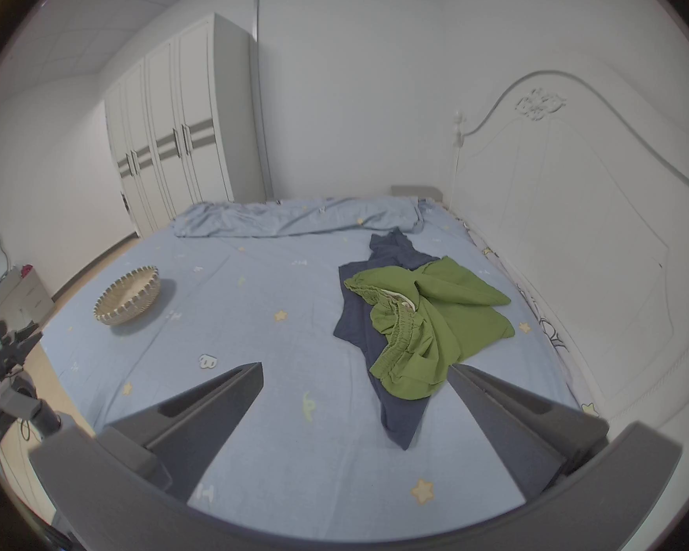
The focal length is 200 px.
Between pixel [435, 217] and pixel [417, 141], what's closest to the camera?
Answer: pixel [435, 217]
Distance of pixel [274, 192] from the lens, in inches? Number only.
Answer: 71.8
Tell me how far into the scene pixel [340, 448] sits, measured from the camera. Measure in inches. Number only.
Answer: 9.8
hey which is further back, pixel [244, 178] or pixel [529, 252]
Answer: pixel [244, 178]
